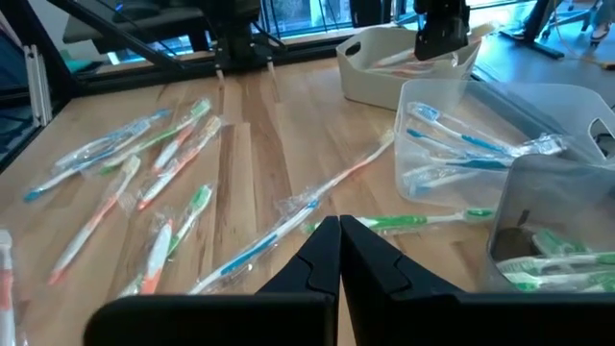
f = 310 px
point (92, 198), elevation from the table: 0.0 inches
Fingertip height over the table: 6.4 inches
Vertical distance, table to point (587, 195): 1.9 inches
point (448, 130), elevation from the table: 1.5 inches
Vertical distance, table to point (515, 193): 1.9 inches
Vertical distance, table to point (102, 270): 0.0 inches
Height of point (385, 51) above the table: 1.8 inches
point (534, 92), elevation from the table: 2.6 inches
